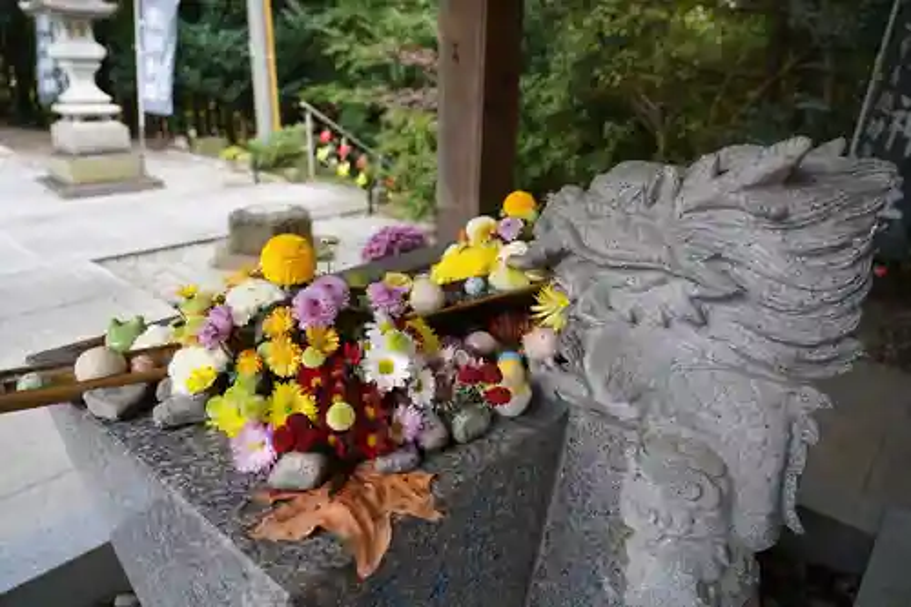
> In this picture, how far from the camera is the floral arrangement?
1.30 m
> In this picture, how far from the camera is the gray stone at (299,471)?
1.20 m
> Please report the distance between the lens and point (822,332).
1.15 m
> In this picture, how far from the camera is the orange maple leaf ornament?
1.19 m
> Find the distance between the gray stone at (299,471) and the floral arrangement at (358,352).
0.16 m
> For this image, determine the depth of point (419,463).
1.29 m
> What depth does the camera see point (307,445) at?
1.22 m
